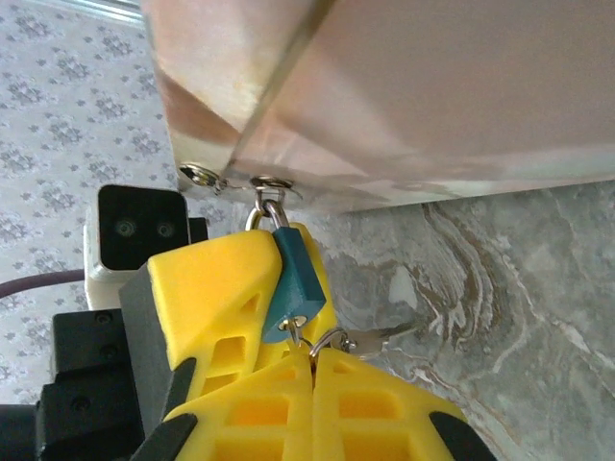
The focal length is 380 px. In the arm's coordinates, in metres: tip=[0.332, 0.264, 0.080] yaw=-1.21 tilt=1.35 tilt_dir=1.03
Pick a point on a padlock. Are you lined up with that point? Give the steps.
Padlock: at (300, 300)
Spot straight below the gripper: (507, 373)
Offset right in the picture ≈ 0.002 m
Offset up in the picture ≈ 0.017 m
Picture right, in the arm's axes = (cos(yaw), sin(yaw)) = (cos(-1.21), sin(-1.21)) = (0.353, -0.936)
Picture up, in the arm's axes = (-sin(yaw), cos(yaw)) = (0.936, 0.353)
Move = offset right × picture right + offset up × picture up = 0.002 × (0.353, -0.936) + 0.017 × (0.936, 0.353) = (0.017, 0.004) m
Target = tip + move = (0.332, 0.264) + (0.017, 0.004) = (0.349, 0.268) m
Length of the move = √(0.017² + 0.004²) = 0.017 m
Lined up (within 0.02 m)? 0.017 < 0.02, so yes
